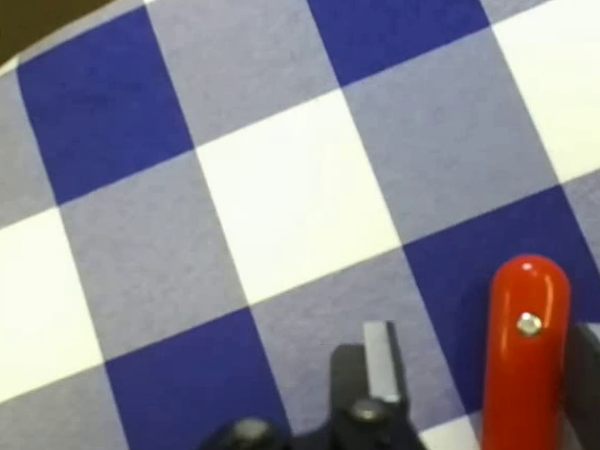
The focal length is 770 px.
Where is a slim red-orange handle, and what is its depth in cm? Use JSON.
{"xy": [529, 293], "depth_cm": 17.2}
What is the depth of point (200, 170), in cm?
20.0
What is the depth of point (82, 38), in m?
0.21
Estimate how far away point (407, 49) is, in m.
0.20
